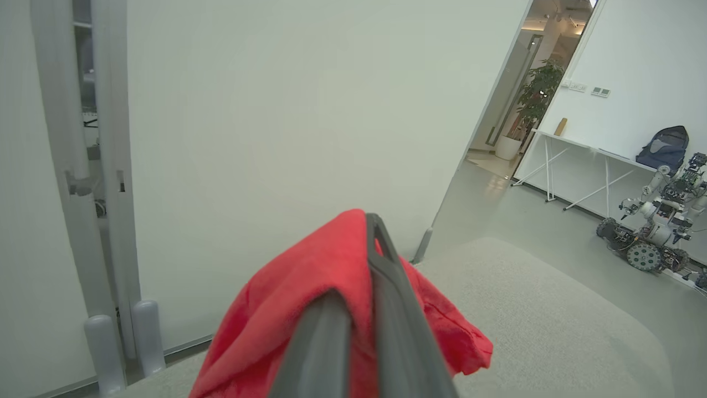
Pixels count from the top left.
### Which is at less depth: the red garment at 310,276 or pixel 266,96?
Closer: the red garment at 310,276

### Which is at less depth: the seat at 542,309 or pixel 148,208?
Closer: pixel 148,208

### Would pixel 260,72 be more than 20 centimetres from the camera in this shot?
Yep.

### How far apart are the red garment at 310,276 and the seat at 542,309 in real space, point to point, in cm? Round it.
It comes to 71 centimetres.

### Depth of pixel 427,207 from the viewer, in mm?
About 1060 millimetres.

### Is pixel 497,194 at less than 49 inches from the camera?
Nope.

